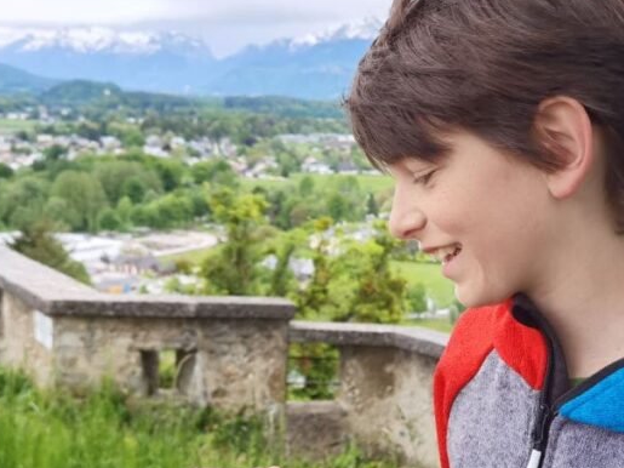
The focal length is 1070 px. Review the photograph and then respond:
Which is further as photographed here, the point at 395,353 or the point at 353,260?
the point at 353,260

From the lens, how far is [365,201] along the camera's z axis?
9.19m

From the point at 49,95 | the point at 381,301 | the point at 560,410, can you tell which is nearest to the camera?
the point at 560,410

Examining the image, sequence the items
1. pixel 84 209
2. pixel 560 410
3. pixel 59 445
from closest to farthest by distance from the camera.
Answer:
pixel 560 410, pixel 59 445, pixel 84 209

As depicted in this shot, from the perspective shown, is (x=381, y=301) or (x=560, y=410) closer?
(x=560, y=410)

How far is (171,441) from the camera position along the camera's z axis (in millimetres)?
4634

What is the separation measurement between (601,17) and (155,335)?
4.01 m

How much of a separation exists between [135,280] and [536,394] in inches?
317

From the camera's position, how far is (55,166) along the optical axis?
15.0 metres

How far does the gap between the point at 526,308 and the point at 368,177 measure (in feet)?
26.0

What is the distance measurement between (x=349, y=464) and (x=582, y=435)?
144 inches

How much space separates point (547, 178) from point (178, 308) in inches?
150

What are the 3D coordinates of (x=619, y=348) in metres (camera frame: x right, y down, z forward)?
(0.46, 0.17, 1.57)

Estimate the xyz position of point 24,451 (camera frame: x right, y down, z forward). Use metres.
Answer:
(-1.04, 0.79, 3.87)

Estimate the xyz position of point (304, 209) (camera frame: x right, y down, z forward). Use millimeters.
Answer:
(-60, -212, 9337)

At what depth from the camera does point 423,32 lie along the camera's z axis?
1512 mm

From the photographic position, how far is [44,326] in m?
5.20

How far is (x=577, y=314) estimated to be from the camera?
1.59 meters

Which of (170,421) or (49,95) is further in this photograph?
(49,95)

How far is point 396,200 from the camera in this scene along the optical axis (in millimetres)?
1541

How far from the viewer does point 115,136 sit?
1916 centimetres

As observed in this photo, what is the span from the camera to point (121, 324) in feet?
16.9

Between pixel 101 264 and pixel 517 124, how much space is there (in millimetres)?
9830
